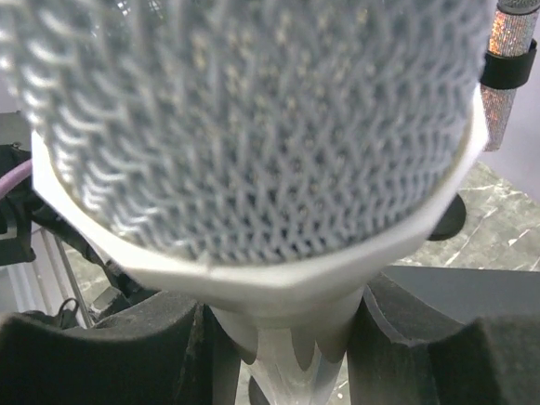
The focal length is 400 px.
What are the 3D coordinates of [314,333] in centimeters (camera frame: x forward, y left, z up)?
(8.7, -1.0, -2.9)

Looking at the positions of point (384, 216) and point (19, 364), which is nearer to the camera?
point (19, 364)

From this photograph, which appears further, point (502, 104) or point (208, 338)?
point (502, 104)

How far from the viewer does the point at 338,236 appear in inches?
2.33

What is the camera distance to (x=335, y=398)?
1.769ft

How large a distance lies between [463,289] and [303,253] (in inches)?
21.56

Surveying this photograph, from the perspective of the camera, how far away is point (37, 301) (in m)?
0.717

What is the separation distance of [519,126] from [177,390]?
681 millimetres

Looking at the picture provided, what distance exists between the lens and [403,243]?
6.3 centimetres

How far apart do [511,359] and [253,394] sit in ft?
1.931

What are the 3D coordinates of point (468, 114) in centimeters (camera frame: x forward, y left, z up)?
(5.9, -3.1, 1.4)

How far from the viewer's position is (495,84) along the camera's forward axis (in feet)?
1.324

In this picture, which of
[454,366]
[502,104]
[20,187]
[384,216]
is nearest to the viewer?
[454,366]

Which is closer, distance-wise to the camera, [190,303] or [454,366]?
[454,366]

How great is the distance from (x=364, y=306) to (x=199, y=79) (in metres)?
0.060

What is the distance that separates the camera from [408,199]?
60mm

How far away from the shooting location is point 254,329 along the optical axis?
8.5 centimetres

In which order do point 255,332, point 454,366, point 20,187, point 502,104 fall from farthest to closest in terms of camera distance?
point 502,104, point 20,187, point 255,332, point 454,366

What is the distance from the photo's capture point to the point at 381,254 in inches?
2.42

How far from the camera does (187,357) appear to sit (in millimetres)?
75

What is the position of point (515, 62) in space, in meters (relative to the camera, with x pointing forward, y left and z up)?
(0.380, -0.247, 0.141)

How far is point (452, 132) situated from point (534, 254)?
26.02 inches

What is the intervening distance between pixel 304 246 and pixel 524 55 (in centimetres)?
43.2
